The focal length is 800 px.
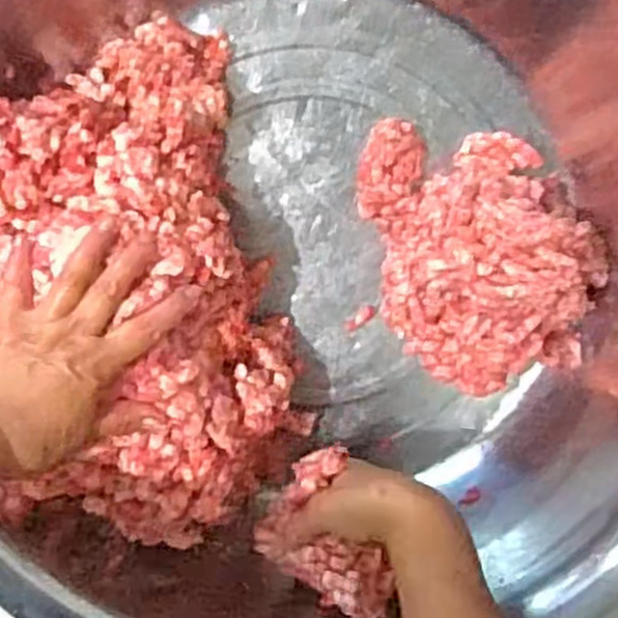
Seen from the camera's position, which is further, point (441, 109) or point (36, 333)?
point (441, 109)

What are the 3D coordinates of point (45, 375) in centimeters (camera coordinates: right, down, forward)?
(-16.1, 4.0, 49.8)

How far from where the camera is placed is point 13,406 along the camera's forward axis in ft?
1.59

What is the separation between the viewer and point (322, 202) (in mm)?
663

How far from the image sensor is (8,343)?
1.643 ft

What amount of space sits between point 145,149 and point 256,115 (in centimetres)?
12.6

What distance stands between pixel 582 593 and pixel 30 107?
51.6 centimetres

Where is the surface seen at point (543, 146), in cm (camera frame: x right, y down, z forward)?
(19.3, -13.3, 64.1)

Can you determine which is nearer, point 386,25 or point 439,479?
point 386,25

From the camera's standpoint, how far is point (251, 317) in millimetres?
673

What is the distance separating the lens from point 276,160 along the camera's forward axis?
65.5 cm

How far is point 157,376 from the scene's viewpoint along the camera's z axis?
547mm

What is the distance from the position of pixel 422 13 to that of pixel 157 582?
0.51 m

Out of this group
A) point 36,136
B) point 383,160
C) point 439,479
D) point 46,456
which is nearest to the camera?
point 46,456

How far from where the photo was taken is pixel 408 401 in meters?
0.69

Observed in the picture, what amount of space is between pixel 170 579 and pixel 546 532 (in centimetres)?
30.3

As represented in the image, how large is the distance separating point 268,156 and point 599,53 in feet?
1.02

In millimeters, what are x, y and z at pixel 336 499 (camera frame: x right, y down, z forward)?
(19, 126, 548)

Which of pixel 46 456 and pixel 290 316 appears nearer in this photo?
pixel 46 456

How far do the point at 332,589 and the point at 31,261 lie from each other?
30.3cm

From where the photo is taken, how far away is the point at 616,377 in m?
0.62

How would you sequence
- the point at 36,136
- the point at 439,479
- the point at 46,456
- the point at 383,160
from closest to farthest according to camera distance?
the point at 46,456 < the point at 36,136 < the point at 383,160 < the point at 439,479

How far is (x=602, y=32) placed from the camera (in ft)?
2.23
